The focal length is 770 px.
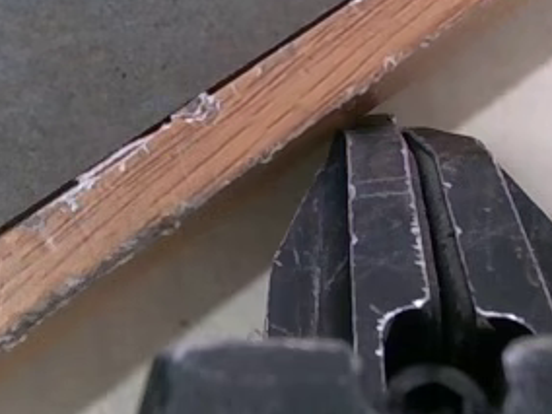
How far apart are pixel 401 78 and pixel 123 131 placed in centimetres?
3.7

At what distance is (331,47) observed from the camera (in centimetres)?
9.6

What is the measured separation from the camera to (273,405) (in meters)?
0.048

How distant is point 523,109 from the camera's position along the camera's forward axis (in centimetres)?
11.5

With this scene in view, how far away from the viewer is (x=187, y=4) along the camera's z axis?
98mm

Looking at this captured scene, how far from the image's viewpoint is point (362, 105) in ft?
0.329

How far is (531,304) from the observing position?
0.209 ft

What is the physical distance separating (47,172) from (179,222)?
1.7cm

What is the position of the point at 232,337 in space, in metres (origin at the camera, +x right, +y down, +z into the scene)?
(-0.006, 0.017, 0.107)

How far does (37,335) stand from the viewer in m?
0.096

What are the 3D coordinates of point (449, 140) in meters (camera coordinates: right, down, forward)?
(0.021, -0.008, 0.090)

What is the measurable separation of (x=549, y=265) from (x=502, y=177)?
1.4 cm

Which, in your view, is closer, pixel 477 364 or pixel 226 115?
pixel 477 364

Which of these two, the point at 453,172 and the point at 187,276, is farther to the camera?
the point at 187,276

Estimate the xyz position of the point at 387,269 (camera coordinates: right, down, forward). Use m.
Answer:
(0.010, 0.005, 0.067)

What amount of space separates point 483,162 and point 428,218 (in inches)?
0.45

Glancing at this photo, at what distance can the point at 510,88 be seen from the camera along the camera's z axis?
116 millimetres

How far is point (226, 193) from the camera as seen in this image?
9.6cm

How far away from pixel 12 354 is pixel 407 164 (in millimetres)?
52

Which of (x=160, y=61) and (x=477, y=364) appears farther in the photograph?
(x=160, y=61)

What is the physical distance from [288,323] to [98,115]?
41 millimetres
